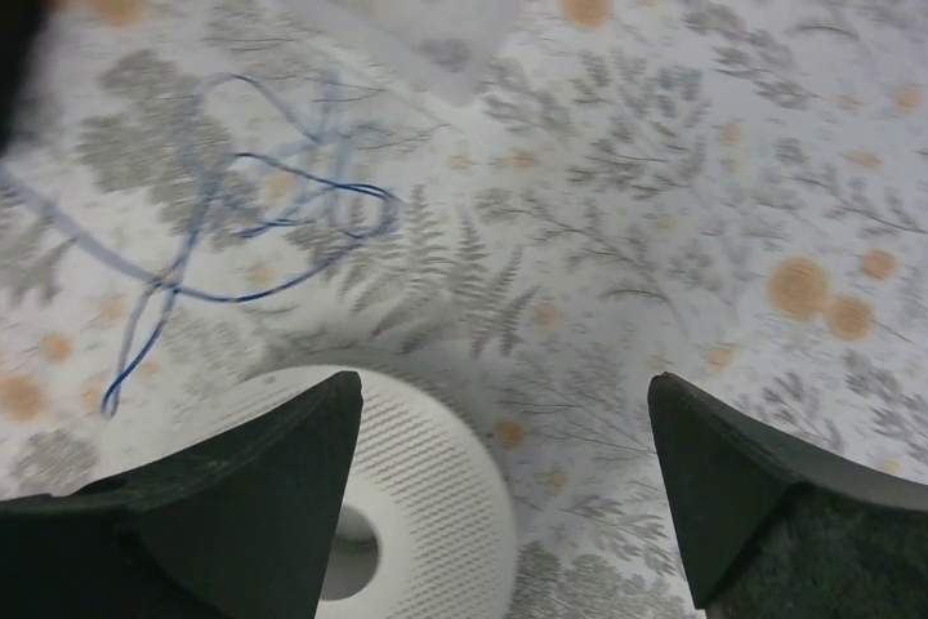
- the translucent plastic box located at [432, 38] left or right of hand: left
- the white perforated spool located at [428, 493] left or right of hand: left
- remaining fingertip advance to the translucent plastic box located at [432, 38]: 0.266 metres
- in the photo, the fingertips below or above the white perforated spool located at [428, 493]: above
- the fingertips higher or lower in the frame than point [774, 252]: lower
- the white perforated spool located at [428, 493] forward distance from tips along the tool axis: 0.034 metres
